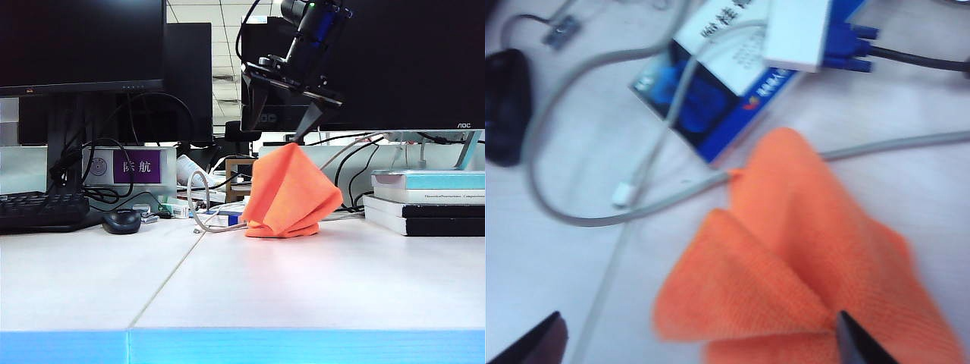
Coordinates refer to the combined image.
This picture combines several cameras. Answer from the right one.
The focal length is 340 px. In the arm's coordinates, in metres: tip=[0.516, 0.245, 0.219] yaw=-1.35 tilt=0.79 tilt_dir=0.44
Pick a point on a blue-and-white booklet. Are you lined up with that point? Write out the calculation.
Blue-and-white booklet: pixel (712, 92)
Where the gripper would land if it went straight down: (770, 280)
Error right in the picture ≈ -0.040 m
Error up in the picture ≈ 0.140 m
Picture right, in the arm's axes = (cos(yaw), sin(yaw)) = (cos(-1.35), sin(-1.35)) = (0.219, -0.976)
Picture up, in the arm's axes = (-sin(yaw), cos(yaw)) = (0.976, 0.219)
Move = error right × picture right + error up × picture up = -0.040 × (0.219, -0.976) + 0.140 × (0.976, 0.219) = (0.128, 0.070) m
Goal = tip + move = (0.516, 0.245) + (0.128, 0.070) = (0.644, 0.315) m
Distance to move = √(0.128² + 0.070²) = 0.146 m
Lined up (within 0.02 m)? 0.146 ≥ 0.02, so no
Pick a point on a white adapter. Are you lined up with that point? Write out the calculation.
White adapter: pixel (795, 35)
Where the gripper would land if it went straight down: (770, 280)
Error right in the picture ≈ 0.024 m
Error up in the picture ≈ 0.170 m
Picture right, in the arm's axes = (cos(yaw), sin(yaw)) = (cos(-1.35), sin(-1.35)) = (0.219, -0.976)
Picture up, in the arm's axes = (-sin(yaw), cos(yaw)) = (0.976, 0.219)
Move = error right × picture right + error up × picture up = 0.024 × (0.219, -0.976) + 0.170 × (0.976, 0.219) = (0.171, 0.014) m
Goal = tip + move = (0.516, 0.245) + (0.171, 0.014) = (0.687, 0.259) m
Distance to move = √(0.171² + 0.014²) = 0.172 m
Lined up (within 0.02 m)? 0.172 ≥ 0.02, so no
